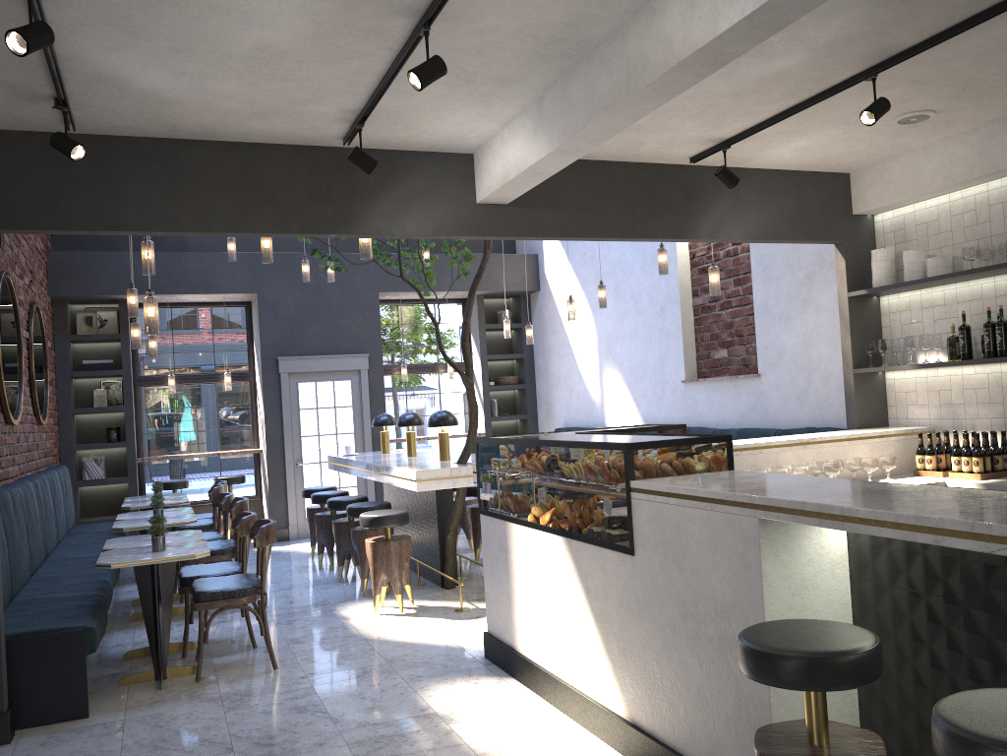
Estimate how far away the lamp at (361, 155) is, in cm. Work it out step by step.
Endpoints: (358, 129), (376, 166)
Actual size ~ 21.2 cm
Size in pixels = sqrt((376 - 358)**2 + (166 - 129)**2) = 41 px
Focal length ~ 870 px
Distance = focal length * actual size / size in pixels = 870 * 21.2 / 41 = 449.9 cm
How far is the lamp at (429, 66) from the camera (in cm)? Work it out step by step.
Endpoints: (423, 31), (445, 75)
Actual size ~ 19.0 cm
Size in pixels = sqrt((445 - 423)**2 + (75 - 31)**2) = 49 px
Distance = focal length * actual size / size in pixels = 870 * 19.0 / 49 = 337.3 cm
